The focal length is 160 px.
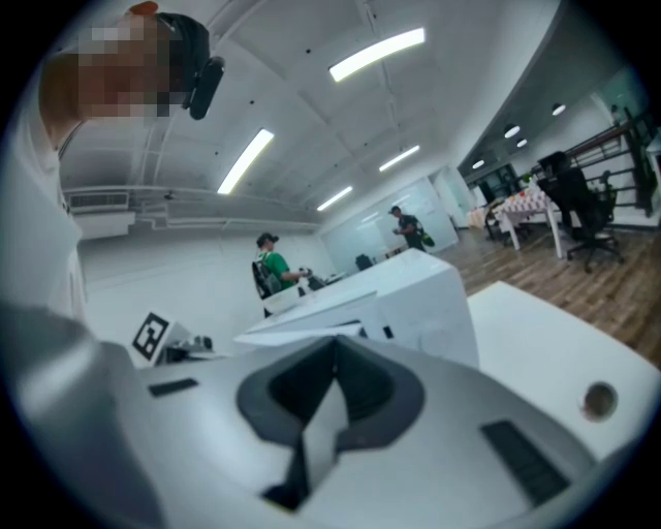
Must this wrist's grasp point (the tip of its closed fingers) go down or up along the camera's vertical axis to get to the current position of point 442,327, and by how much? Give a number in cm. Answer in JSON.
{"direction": "down", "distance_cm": 2.5}

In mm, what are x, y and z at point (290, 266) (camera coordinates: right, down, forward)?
(-1271, 178, 4378)

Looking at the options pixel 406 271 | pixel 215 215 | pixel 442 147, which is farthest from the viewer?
pixel 442 147

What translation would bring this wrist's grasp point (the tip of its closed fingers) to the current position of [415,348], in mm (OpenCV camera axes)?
(107, 57, 58)

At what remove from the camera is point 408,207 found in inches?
183.90

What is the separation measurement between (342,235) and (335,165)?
2.392 m

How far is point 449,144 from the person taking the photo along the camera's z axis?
3212mm

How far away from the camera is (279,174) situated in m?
3.642

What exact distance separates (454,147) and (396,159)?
180.5cm

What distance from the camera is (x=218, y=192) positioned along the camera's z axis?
6.355 ft

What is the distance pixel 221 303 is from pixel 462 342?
3.417 metres

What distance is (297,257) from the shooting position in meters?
4.765

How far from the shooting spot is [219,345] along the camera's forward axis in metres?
2.174

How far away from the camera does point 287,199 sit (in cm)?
493.4

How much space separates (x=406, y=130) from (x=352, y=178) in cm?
237.5

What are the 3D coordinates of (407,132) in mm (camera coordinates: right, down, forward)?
(2047, -3587, 3418)

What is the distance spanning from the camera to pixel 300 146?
9.946ft

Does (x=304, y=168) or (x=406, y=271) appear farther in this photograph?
(x=304, y=168)

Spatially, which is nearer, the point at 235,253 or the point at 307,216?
the point at 235,253

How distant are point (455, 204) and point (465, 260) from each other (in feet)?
9.283

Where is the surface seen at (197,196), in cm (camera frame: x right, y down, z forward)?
(-269.7, -124.2, 234.6)

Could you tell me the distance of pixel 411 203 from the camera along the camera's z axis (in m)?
4.616

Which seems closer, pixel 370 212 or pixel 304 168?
pixel 304 168

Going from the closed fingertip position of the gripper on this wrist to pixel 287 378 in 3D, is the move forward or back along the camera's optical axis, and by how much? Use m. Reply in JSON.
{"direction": "back", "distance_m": 0.043}

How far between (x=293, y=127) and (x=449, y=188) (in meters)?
4.957

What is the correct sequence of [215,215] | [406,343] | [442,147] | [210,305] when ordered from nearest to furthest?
1. [406,343]
2. [210,305]
3. [215,215]
4. [442,147]

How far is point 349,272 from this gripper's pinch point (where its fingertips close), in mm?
5646
